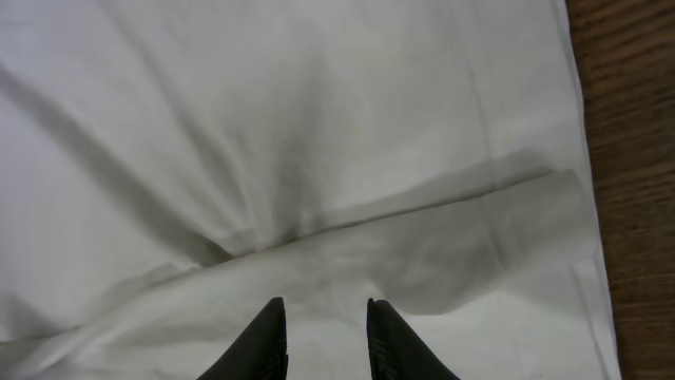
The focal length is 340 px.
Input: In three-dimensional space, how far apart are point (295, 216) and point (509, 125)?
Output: 0.088m
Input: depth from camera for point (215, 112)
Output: 0.147m or so.
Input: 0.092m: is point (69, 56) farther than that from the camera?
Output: Yes.
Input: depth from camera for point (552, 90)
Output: Close to 0.100m.
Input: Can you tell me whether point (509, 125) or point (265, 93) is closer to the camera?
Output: Pretty sure it's point (509, 125).
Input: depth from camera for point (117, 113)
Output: Point (117, 113) sits about 0.168m away.
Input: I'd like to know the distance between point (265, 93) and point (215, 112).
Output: Close to 0.027m.
